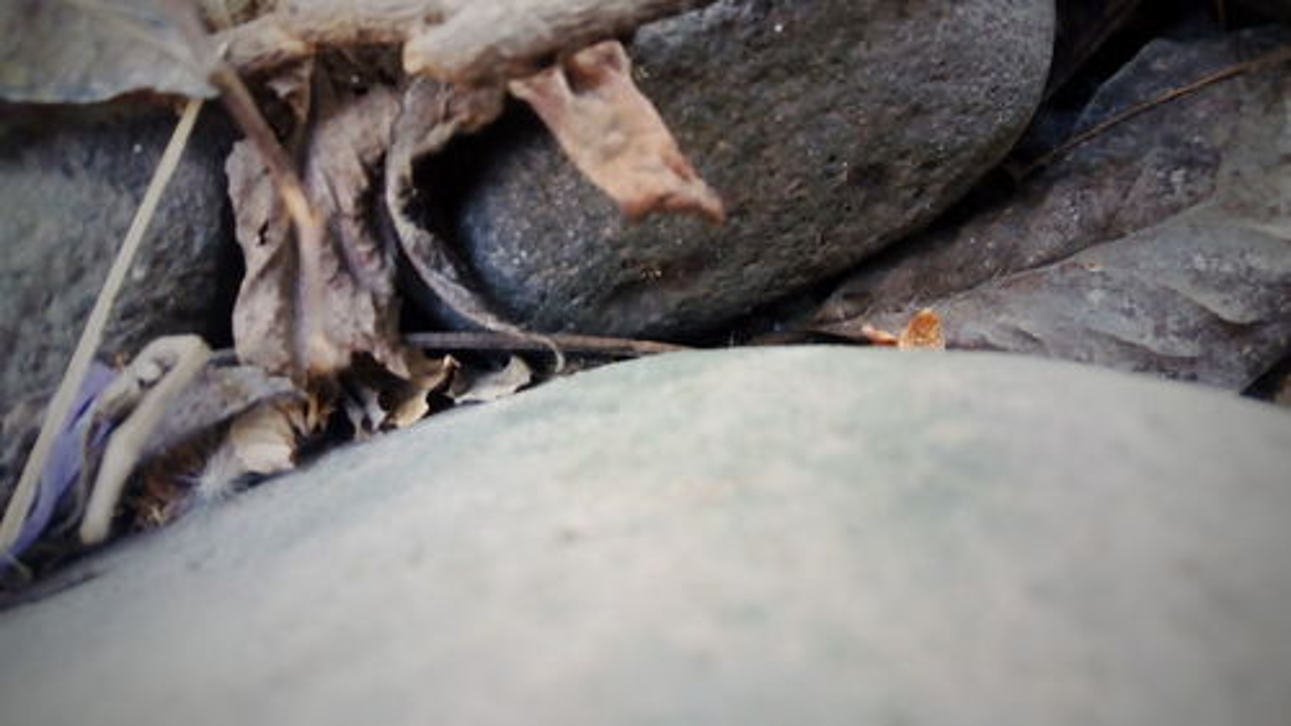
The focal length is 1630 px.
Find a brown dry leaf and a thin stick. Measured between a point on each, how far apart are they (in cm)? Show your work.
Brown dry leaf: pixel (329, 267), depth ≈ 22.9 cm
Thin stick: pixel (540, 344), depth ≈ 23.6 cm
Difference in the image plane ≈ 3.1 cm
Depth difference = 23.6 − 22.9 = 0.7 cm
Distance = √(difference in the image plane² + depth difference²) = √(3.1² + 0.7²) = 3.2 cm
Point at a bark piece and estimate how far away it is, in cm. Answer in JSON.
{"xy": [618, 135], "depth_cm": 19.4}
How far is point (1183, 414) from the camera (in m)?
0.176
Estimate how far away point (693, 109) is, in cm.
22.7
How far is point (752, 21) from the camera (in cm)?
22.3
